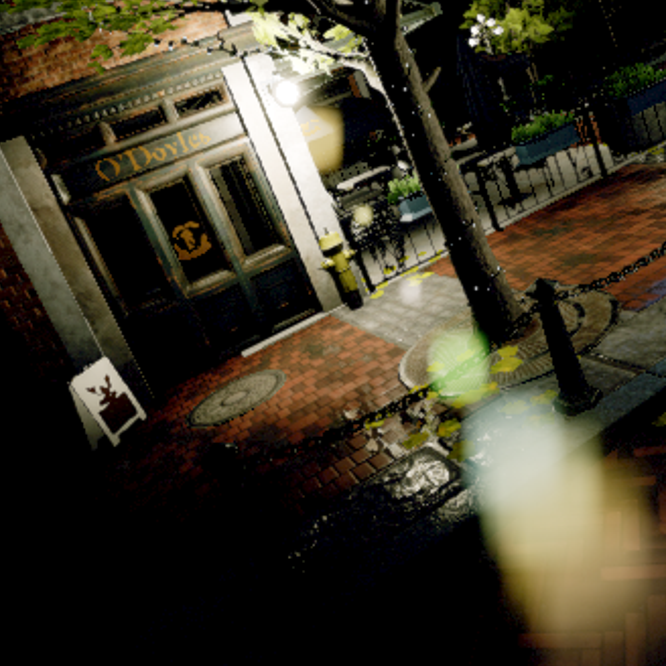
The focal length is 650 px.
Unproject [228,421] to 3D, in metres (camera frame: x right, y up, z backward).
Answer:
(-0.93, -0.77, -6.16)

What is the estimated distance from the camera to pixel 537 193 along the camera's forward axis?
9.65 m

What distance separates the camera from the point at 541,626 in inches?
113

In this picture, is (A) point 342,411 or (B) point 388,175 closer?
(A) point 342,411

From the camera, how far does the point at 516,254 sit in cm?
731

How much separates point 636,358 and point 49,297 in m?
5.72

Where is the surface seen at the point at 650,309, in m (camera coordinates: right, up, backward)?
(2.37, 0.18, -4.68)

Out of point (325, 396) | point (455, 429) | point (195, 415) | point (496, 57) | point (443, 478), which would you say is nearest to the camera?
point (443, 478)

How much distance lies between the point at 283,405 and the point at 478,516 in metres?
2.84

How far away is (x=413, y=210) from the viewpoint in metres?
7.84

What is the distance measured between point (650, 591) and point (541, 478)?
846 mm

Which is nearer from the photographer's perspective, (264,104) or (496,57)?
(264,104)

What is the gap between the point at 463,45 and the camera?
29.7 feet

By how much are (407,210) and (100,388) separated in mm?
3978

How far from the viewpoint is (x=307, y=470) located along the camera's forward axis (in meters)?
4.71

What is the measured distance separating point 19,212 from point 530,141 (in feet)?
20.0

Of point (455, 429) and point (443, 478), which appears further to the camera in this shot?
point (455, 429)

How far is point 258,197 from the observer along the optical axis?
7.91 meters

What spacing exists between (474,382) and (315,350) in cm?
259

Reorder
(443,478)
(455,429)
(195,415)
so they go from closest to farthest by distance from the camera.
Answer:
(443,478) → (455,429) → (195,415)

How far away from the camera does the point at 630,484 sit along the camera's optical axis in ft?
11.1

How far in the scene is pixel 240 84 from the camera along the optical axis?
7362mm

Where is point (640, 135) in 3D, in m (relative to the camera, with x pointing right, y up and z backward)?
(4.72, 3.02, -9.32)
